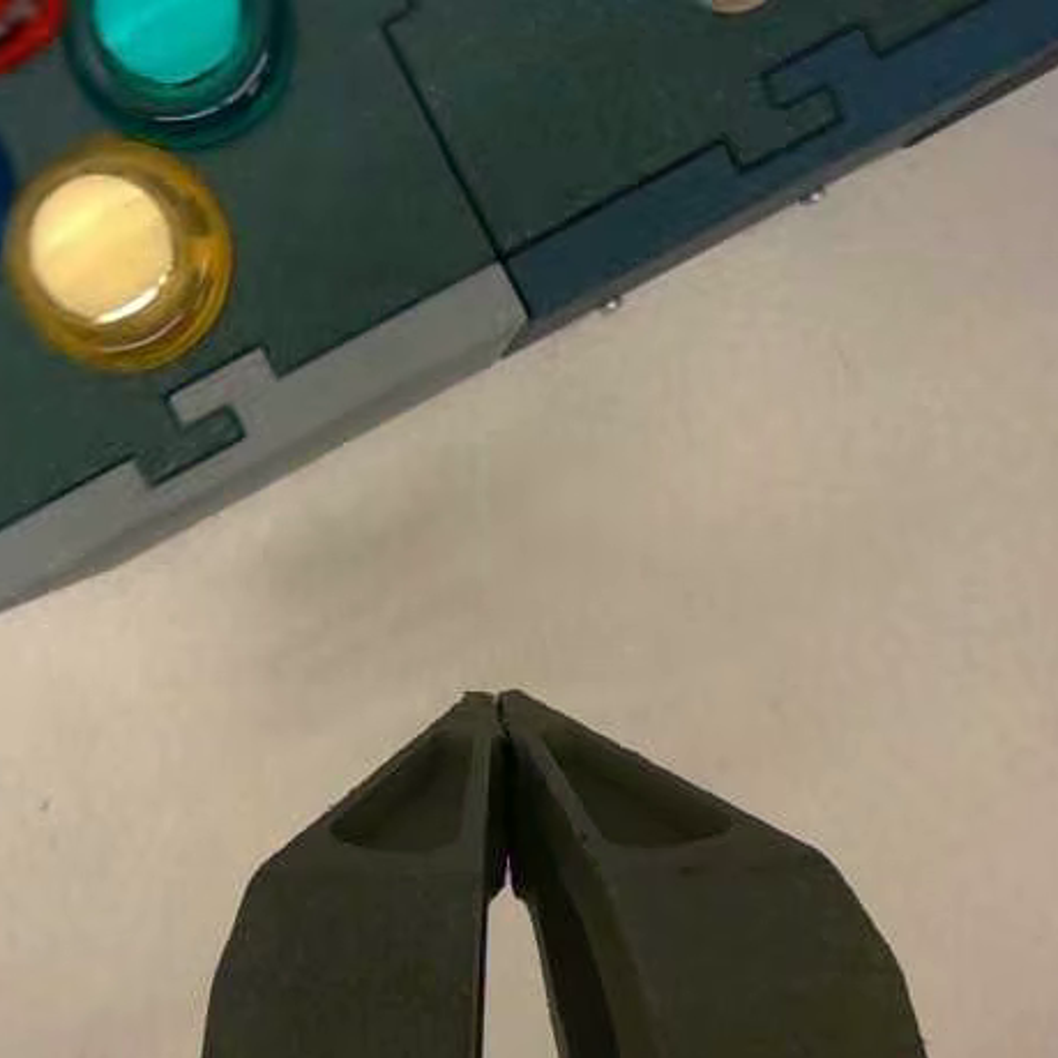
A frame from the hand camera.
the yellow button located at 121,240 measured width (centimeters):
3.3
